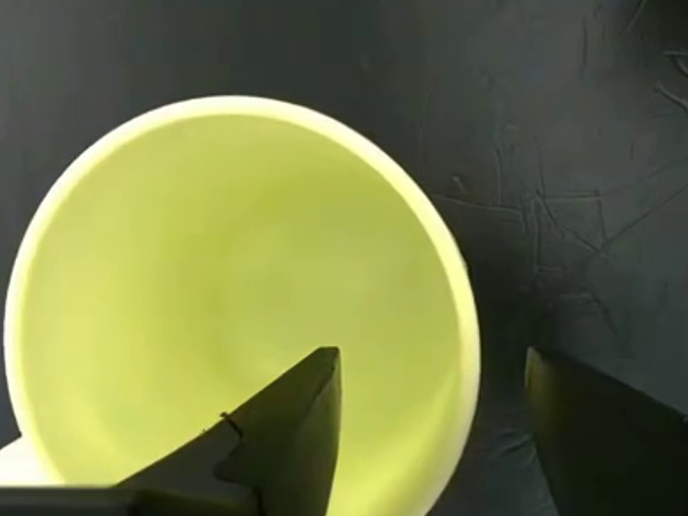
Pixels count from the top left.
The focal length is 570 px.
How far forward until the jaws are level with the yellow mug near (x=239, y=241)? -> Approximately 5 cm.
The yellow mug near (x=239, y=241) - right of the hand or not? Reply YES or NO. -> NO.
